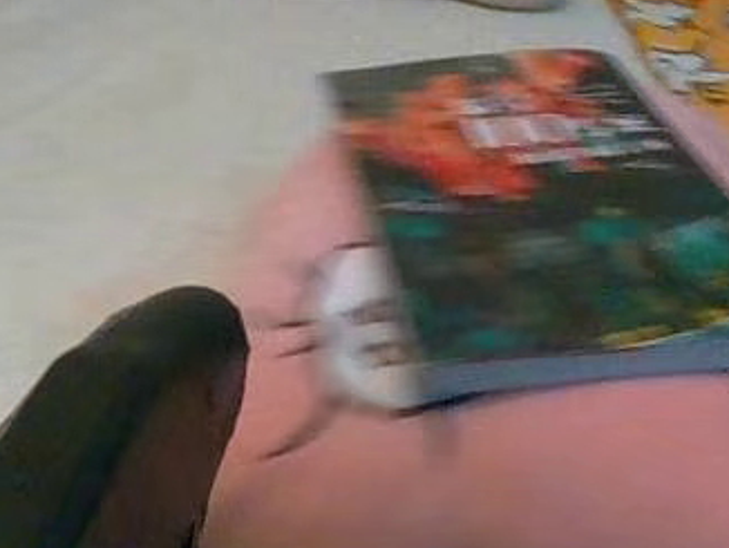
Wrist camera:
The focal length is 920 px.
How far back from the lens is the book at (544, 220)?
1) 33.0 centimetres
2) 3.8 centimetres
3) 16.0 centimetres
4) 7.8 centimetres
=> 1
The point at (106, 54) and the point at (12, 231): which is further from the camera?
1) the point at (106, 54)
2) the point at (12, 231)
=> 1
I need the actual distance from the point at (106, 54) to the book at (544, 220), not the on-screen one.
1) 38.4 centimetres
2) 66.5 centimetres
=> 2
